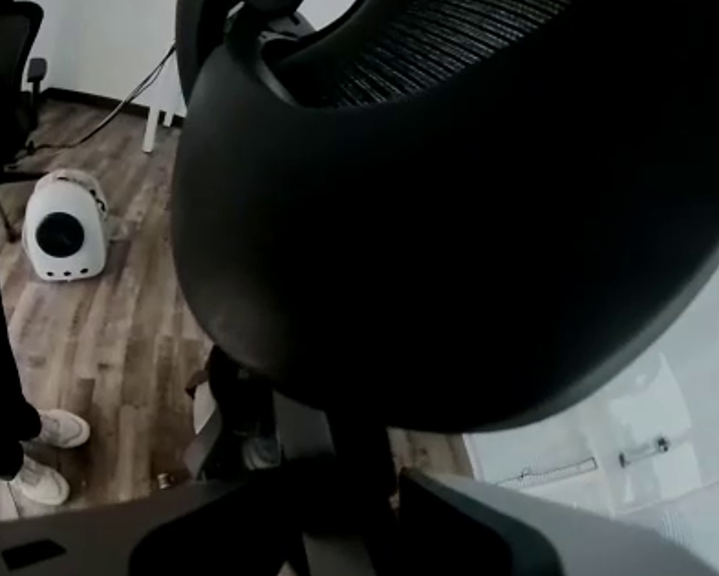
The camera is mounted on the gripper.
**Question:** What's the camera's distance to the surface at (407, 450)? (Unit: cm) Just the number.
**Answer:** 132.8

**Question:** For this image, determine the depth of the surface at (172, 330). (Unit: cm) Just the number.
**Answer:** 102.1

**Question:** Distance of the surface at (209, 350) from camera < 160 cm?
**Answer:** yes

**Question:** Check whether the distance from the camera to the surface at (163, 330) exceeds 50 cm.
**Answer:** yes

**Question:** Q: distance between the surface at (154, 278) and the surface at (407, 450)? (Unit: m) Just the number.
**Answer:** 1.546

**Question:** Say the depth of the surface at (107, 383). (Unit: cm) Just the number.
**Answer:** 74.4

